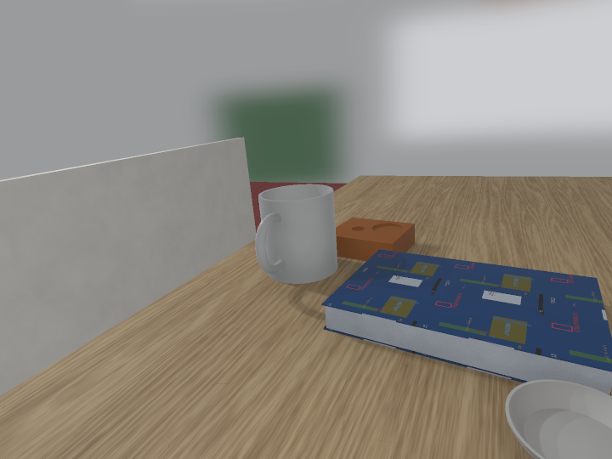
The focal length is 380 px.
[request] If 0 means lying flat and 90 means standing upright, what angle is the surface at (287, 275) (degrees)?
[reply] 90
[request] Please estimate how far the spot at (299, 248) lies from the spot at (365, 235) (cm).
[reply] 9.5
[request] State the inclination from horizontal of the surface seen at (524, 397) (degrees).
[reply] 56
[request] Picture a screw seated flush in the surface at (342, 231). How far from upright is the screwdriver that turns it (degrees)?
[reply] 0
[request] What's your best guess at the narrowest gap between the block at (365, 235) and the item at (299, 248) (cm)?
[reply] 0.5
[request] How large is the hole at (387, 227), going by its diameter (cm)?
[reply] 3.7
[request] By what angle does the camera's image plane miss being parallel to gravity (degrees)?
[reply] 18
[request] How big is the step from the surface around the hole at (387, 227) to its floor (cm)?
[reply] 0.3
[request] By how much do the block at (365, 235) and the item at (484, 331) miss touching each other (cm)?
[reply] 1.3
